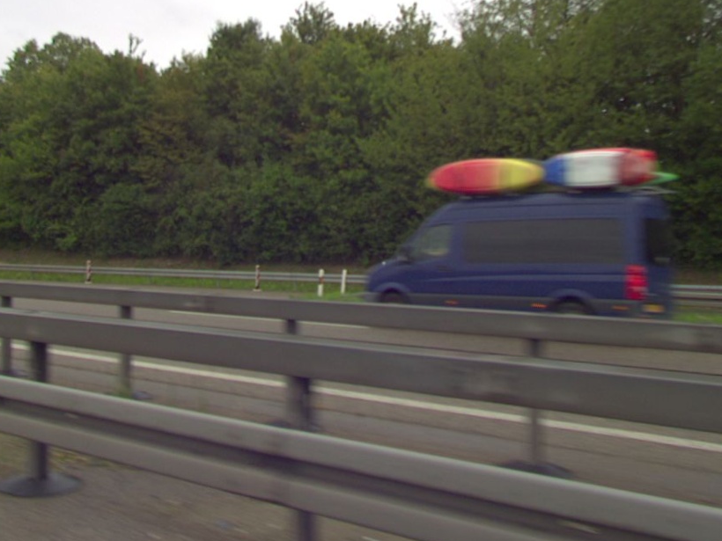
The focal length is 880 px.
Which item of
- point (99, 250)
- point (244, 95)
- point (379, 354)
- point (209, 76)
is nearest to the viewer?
point (379, 354)

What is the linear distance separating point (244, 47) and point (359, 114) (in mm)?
12144

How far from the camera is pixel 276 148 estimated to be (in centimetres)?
4531

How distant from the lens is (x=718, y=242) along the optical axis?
14.5m

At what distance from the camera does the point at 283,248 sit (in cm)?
4251

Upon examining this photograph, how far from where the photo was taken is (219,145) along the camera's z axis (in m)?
46.7

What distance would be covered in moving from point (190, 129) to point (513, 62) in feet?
61.9

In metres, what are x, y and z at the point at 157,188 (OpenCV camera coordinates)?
(-11.08, -4.31, 46.42)

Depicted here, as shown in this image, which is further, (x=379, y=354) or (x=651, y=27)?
(x=651, y=27)

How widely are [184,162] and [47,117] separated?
978cm

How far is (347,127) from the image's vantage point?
42.2m

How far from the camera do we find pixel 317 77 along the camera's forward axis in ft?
150

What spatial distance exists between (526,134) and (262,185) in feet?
41.9

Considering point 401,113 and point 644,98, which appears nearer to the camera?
point 644,98

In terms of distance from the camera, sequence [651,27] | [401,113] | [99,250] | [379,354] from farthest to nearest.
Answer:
[99,250] → [401,113] → [651,27] → [379,354]

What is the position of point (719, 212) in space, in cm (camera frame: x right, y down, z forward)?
(556, -91, 1451)

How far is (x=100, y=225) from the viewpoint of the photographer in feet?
159

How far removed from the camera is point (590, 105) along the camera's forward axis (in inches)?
1340

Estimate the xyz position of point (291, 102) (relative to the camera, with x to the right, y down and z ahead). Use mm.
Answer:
(-3692, -8566, 45606)

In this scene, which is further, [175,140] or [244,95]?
[175,140]

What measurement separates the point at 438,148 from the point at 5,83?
4146 centimetres

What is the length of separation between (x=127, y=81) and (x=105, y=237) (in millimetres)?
9130

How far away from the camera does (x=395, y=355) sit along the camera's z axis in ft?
41.8
